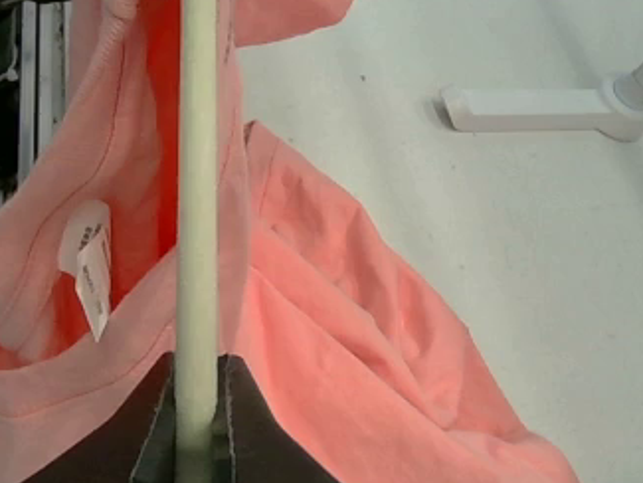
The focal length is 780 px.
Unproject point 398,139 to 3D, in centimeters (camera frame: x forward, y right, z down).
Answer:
(62.5, 5.9, -7.9)

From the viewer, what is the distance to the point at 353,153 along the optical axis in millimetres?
601

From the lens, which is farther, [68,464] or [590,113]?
[590,113]

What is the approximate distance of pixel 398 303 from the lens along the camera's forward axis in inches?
19.81

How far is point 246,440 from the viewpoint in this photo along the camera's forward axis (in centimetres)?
9.8

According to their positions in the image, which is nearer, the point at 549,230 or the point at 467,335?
the point at 467,335

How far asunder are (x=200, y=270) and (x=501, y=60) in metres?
0.66

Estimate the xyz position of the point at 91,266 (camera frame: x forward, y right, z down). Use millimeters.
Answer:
(208, -63, 7)

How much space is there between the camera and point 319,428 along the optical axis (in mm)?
405

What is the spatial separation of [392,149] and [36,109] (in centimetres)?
26.9

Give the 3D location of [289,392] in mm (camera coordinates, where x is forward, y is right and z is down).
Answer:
(410, -17, 81)

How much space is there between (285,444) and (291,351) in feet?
1.05

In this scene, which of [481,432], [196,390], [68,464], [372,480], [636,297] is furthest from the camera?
[636,297]

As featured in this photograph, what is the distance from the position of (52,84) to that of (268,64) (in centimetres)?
17.1

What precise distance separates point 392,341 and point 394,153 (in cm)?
18.5

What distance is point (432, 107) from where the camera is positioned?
2.163 ft

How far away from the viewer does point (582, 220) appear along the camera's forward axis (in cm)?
63.8

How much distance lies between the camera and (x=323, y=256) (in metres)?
0.52

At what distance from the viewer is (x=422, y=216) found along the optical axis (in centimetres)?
58.5

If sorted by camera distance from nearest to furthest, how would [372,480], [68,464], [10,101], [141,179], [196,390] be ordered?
[68,464], [196,390], [141,179], [372,480], [10,101]

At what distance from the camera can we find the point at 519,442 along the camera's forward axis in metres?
0.45

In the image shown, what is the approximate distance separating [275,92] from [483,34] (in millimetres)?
235
